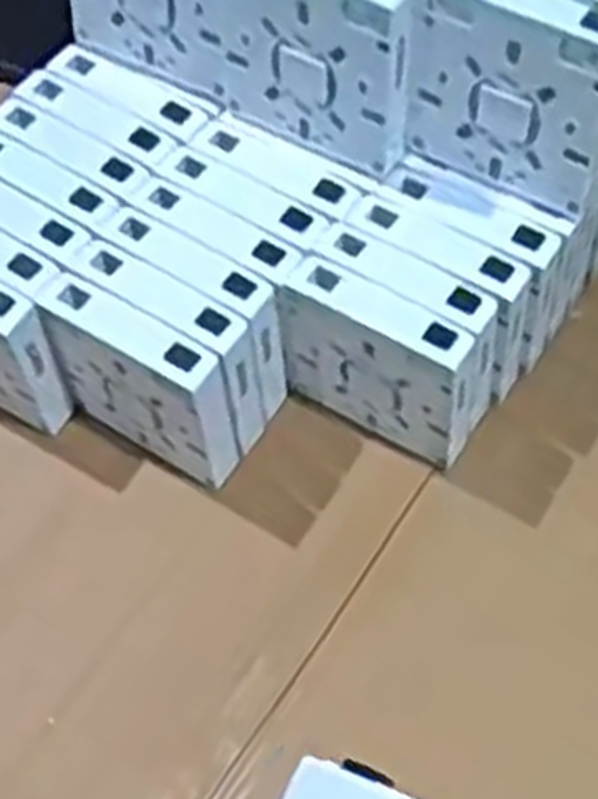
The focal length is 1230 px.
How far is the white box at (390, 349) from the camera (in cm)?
55.7
